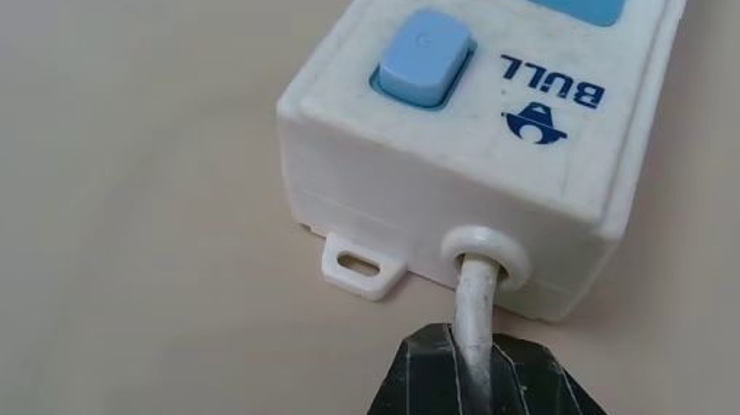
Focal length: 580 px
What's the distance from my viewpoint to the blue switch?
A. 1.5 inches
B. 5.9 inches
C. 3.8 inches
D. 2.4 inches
C
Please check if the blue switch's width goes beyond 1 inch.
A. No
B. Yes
A
